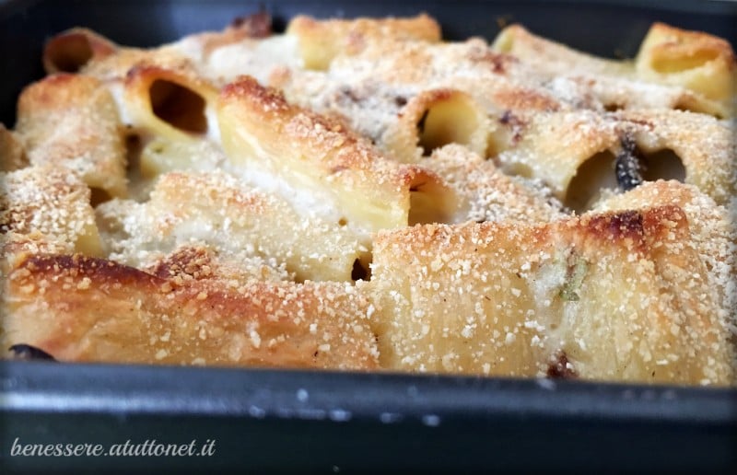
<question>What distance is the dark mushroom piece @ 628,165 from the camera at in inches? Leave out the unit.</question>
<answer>9.3</answer>
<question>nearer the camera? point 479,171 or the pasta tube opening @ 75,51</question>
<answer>point 479,171</answer>
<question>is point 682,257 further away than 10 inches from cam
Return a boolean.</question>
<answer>False</answer>
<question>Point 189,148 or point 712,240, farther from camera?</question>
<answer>point 189,148</answer>
